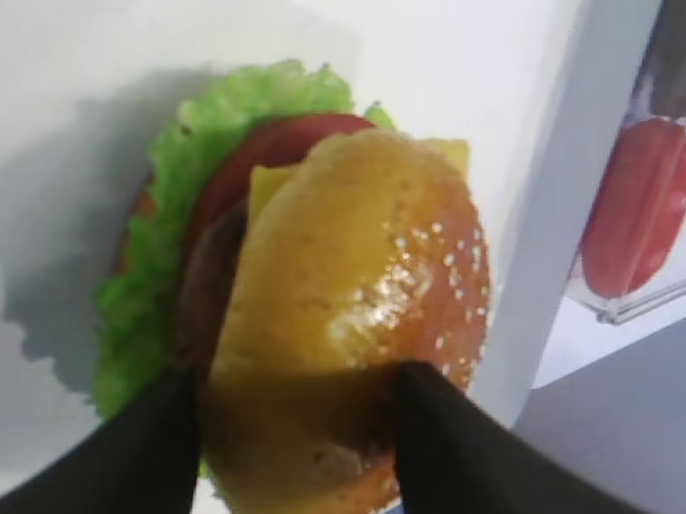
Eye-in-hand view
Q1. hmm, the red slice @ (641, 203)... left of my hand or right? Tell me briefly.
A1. Right, that's it.

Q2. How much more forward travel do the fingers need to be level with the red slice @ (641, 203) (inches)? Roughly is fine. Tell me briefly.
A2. Estimated 6 inches.

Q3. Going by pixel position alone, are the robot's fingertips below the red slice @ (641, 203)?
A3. Yes.

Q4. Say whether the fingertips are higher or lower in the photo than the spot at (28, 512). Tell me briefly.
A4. In the photo, the fingertips appear higher than the spot at (28, 512).

